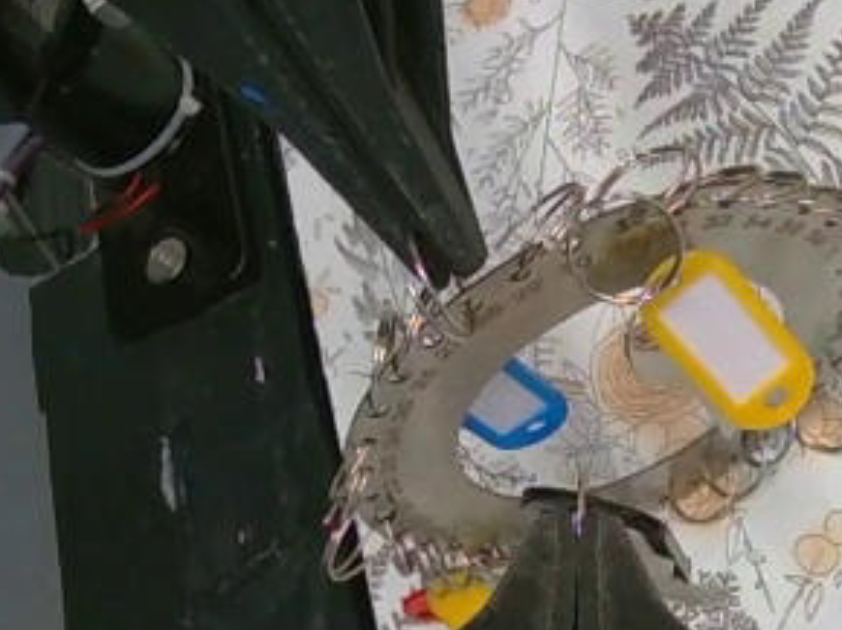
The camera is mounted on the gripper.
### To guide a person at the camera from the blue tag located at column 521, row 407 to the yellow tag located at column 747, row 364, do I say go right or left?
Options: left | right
right

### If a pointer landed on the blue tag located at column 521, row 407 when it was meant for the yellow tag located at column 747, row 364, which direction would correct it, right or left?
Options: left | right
right

